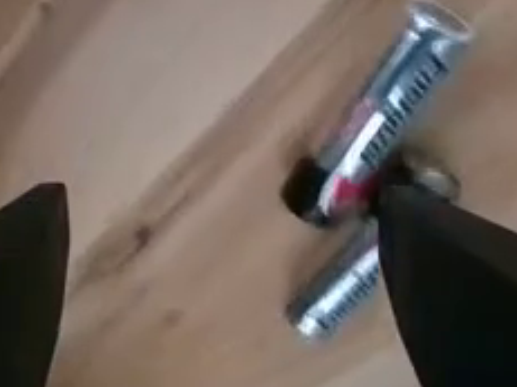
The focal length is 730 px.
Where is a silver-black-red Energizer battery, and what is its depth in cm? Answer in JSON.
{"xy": [334, 175], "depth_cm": 15.0}
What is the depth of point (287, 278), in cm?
17.7
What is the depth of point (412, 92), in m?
0.14
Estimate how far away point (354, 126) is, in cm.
14.8
